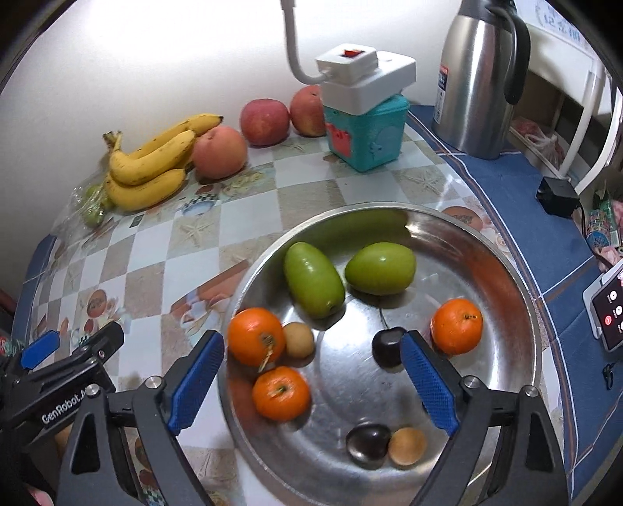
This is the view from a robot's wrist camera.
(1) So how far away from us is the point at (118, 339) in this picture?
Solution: approximately 4.9 inches
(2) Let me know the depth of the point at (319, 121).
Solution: approximately 11.1 inches
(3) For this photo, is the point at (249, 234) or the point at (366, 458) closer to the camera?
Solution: the point at (366, 458)
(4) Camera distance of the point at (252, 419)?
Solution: approximately 5.1 inches
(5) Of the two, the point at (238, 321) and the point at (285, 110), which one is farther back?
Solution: the point at (285, 110)
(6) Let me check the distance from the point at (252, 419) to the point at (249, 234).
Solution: approximately 6.6 inches
